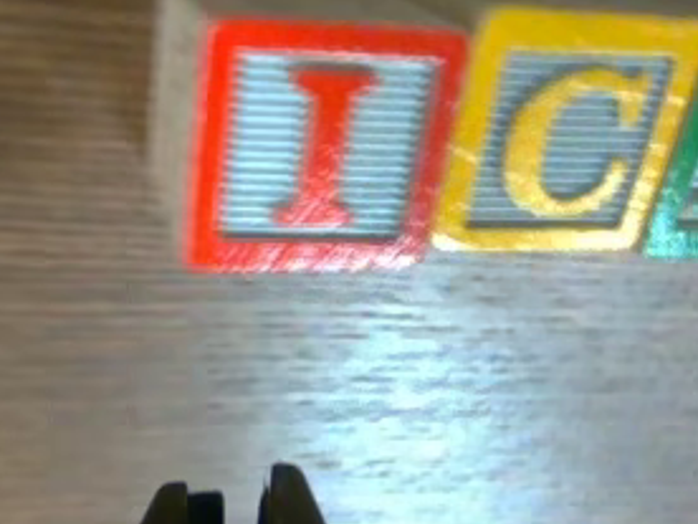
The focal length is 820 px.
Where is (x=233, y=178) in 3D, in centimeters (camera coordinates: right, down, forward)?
(-1.3, -0.9, 9.0)

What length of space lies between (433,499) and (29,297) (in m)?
0.093

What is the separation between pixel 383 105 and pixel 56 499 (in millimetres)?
95

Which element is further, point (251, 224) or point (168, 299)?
point (168, 299)

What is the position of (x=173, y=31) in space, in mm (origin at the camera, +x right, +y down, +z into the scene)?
(-22, -28, 98)

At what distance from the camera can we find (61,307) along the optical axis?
0.123 metres

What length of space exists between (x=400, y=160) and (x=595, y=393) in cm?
9.4

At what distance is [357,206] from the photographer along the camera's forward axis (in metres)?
0.097

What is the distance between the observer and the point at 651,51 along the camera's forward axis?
100mm

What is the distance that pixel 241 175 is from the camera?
0.295 feet

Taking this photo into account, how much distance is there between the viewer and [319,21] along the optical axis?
0.085 metres

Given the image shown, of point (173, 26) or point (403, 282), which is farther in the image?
point (403, 282)

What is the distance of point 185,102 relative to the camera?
0.298 feet

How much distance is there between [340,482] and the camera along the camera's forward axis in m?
0.161

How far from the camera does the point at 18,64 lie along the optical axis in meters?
0.104

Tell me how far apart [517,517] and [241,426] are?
69 mm

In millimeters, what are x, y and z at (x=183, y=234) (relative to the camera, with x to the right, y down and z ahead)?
(-19, -3, 93)

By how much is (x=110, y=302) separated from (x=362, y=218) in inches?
1.94

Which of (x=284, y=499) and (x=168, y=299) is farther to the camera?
(x=168, y=299)

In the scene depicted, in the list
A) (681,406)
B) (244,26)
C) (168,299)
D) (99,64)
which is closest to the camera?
(244,26)

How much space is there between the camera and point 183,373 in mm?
137

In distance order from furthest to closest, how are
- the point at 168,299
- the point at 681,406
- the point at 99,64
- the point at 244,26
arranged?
the point at 681,406, the point at 168,299, the point at 99,64, the point at 244,26

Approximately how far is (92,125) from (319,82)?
0.133 feet
